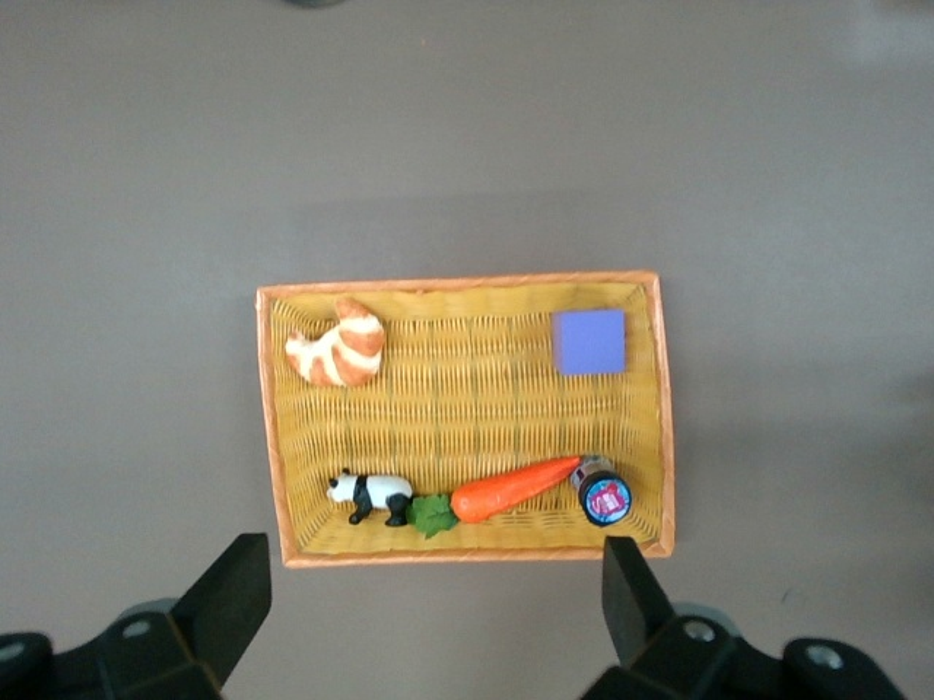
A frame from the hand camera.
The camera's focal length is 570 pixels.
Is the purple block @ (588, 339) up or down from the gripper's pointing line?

up

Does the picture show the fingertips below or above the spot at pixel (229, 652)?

above

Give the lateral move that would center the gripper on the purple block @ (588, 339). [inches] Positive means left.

-4.8

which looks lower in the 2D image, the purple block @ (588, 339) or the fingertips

the fingertips

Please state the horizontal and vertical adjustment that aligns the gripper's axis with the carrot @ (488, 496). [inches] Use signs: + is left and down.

[-1.0, 4.7]

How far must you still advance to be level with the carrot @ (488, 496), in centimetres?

41.4

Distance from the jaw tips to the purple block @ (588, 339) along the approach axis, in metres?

0.388

